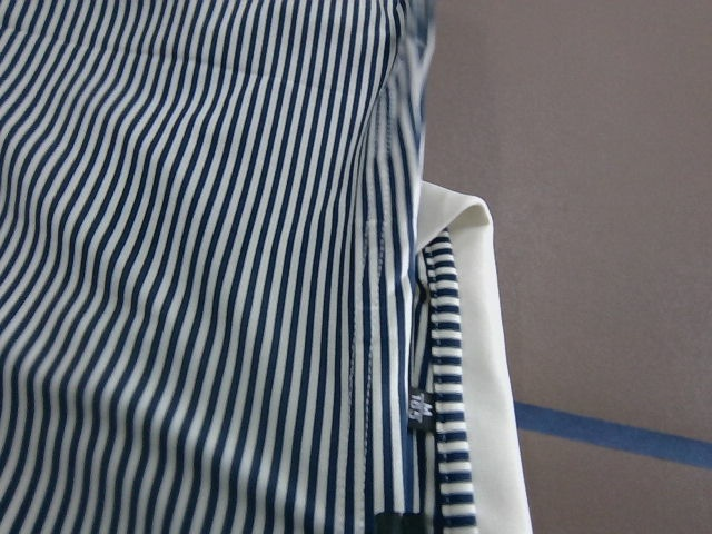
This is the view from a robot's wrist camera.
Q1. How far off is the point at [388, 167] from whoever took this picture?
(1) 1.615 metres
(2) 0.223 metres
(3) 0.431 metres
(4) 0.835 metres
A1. (2)

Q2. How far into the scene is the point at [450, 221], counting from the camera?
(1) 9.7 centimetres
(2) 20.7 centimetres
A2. (2)

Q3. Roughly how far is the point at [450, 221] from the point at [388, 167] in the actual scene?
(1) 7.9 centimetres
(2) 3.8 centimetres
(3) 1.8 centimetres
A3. (2)

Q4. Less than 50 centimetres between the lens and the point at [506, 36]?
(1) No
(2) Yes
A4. (2)

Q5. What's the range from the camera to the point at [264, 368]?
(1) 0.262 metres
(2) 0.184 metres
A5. (2)

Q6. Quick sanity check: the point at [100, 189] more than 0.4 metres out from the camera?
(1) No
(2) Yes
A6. (1)

